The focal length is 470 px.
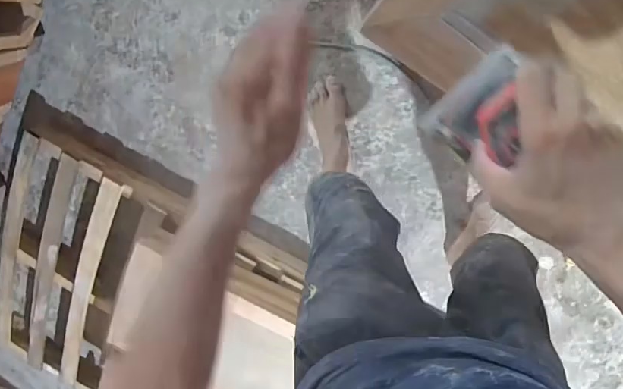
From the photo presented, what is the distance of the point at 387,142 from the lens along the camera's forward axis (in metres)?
1.164

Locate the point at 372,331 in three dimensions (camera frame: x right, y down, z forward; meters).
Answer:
(0.067, 0.154, 0.507)

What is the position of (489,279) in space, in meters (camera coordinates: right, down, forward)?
(0.273, 0.129, 0.672)

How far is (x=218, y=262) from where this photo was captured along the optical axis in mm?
343

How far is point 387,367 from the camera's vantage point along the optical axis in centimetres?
43.9

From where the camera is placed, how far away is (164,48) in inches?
44.70

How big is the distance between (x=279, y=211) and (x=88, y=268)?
22.52 inches

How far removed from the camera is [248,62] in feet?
1.126

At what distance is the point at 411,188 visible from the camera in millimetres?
1195

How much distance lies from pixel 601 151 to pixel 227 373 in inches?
46.76

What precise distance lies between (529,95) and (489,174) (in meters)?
0.065

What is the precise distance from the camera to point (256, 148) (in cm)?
34.5

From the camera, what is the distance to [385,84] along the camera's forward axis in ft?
3.620

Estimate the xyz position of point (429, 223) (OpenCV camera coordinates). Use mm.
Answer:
(311, 77, 1210)

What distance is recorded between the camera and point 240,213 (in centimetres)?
34.9

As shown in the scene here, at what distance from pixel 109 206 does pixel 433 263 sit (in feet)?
2.961
